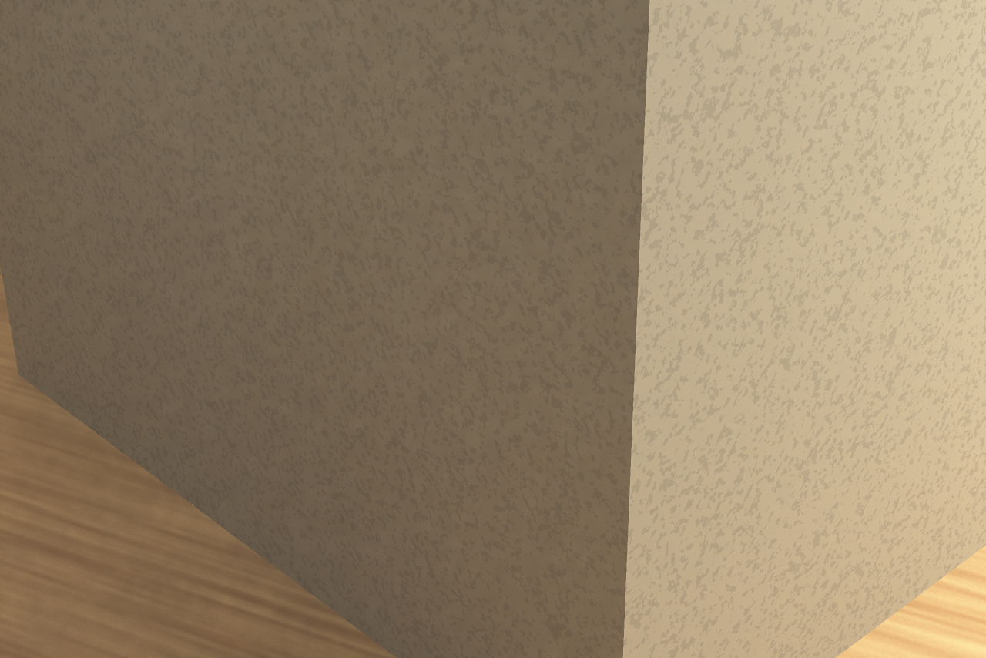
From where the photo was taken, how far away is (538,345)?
1.293 ft

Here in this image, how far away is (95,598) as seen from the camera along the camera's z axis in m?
0.509

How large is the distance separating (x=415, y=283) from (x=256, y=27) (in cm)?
6.9

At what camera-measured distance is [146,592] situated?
510 millimetres

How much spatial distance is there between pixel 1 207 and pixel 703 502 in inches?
10.03

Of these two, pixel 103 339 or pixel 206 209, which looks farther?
pixel 103 339

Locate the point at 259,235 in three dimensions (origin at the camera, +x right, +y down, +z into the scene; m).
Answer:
(-0.057, -0.023, 0.460)

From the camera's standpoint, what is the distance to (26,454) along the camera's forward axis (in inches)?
22.23

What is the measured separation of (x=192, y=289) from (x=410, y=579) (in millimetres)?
96

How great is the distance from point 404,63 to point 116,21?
0.368 ft

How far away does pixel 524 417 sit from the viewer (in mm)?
407

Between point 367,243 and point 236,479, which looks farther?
point 236,479

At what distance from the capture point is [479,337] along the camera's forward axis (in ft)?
1.340

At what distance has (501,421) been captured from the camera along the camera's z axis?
0.414 meters

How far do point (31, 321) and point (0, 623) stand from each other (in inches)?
4.41

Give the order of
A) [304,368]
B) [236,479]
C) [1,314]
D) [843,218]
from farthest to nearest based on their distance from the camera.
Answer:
[1,314] > [236,479] > [304,368] > [843,218]

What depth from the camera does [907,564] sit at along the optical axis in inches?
19.50

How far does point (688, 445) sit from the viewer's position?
0.398 meters

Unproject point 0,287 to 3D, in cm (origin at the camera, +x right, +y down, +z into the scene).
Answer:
(-16.7, -1.4, 64.7)

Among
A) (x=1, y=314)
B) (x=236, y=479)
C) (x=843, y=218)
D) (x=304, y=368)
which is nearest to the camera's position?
(x=843, y=218)

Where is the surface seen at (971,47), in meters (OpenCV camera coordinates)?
(0.105, -0.062, 0.416)

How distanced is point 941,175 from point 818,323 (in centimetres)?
4.7
